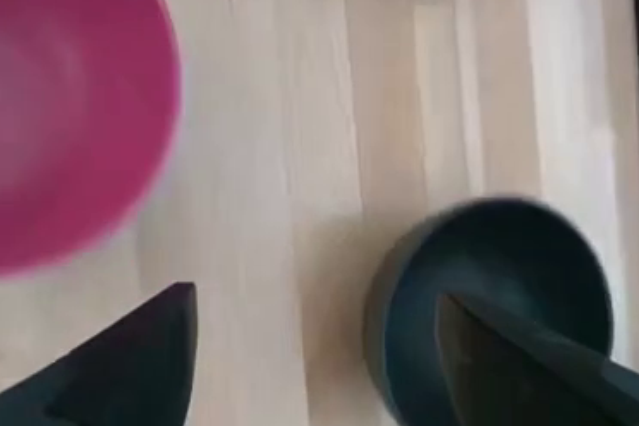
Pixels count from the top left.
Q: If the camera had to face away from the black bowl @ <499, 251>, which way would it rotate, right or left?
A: left
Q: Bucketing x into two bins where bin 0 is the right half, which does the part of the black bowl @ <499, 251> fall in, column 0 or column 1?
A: column 0
